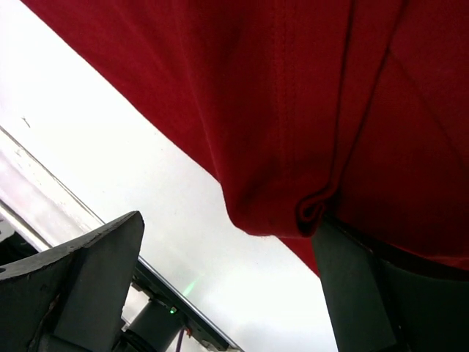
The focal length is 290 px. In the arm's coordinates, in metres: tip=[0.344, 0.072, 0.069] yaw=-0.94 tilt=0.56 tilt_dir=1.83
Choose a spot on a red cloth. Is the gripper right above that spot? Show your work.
Red cloth: pixel (316, 106)
Going straight down, the gripper lands at: (233, 205)
Offset right in the picture ≈ 0.030 m
Offset up in the picture ≈ 0.056 m
Picture right, in the arm's axes = (cos(yaw), sin(yaw)) = (cos(-0.94), sin(-0.94)) = (0.590, -0.808)
Picture up, in the arm's axes = (-sin(yaw), cos(yaw)) = (0.808, 0.590)
Move = offset right * picture right + offset up * picture up = 0.030 * (0.590, -0.808) + 0.056 * (0.808, 0.590) = (0.063, 0.009) m
Target = tip + move = (0.344, 0.072) + (0.063, 0.009) = (0.407, 0.081) m
Distance to move = sqrt(0.063^2 + 0.009^2) = 0.064 m
Lined up (within 0.02 m)? 0.064 >= 0.02, so no
